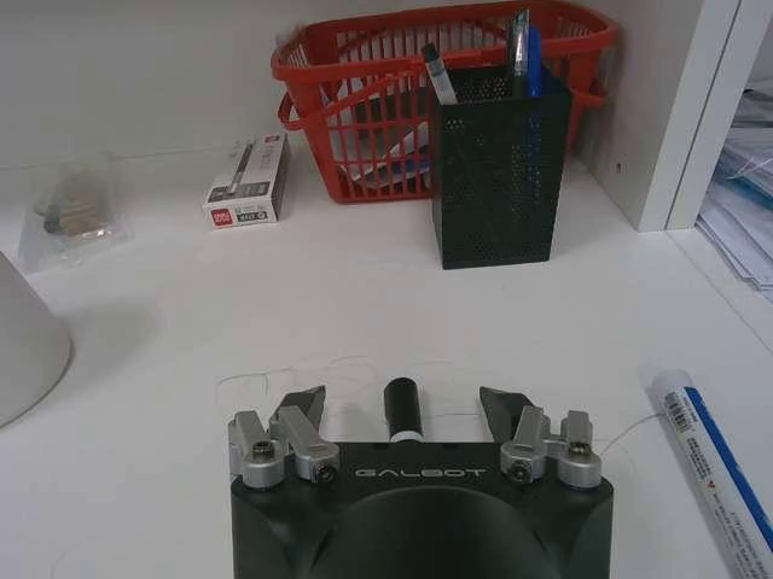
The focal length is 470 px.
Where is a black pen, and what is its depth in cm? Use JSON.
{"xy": [400, 404], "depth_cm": 21.6}
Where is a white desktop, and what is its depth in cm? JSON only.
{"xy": [180, 362], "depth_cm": 27.5}
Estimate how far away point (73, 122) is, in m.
0.522
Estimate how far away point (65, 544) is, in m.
0.198
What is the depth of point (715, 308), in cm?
26.7
